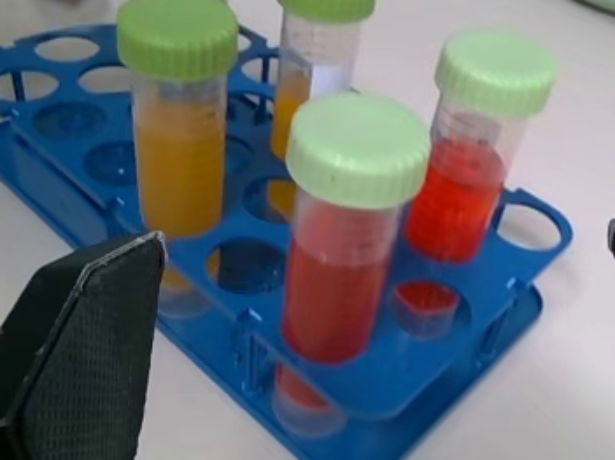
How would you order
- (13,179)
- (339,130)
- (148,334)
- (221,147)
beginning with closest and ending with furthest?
(148,334), (339,130), (221,147), (13,179)

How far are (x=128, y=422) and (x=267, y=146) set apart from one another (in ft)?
0.656

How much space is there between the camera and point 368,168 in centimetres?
15.3

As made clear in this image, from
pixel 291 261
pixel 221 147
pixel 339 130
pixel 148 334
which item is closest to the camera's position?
pixel 148 334

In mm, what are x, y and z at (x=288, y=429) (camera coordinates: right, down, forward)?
(-6, 67, 230)

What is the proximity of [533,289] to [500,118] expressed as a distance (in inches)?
4.70

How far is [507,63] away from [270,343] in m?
0.108

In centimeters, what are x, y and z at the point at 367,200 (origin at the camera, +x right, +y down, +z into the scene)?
(1.4, -0.7, 15.8)

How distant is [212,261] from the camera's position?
0.766ft

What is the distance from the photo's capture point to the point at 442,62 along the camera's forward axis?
0.673ft

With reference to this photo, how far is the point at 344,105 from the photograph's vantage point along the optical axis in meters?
0.167

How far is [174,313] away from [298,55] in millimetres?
104

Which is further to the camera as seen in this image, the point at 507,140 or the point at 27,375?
the point at 507,140

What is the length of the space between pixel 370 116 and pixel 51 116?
0.549ft

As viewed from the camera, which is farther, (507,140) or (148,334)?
(507,140)

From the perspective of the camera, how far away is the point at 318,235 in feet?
0.568

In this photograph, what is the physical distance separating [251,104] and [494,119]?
0.137 m

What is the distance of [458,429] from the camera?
0.241 m

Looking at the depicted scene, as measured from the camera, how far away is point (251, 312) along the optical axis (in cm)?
21.3

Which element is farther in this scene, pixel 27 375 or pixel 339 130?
pixel 339 130

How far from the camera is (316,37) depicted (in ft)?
0.771

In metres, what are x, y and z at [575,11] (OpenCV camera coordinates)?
(0.211, -0.172, 0.530)

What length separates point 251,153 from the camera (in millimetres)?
275
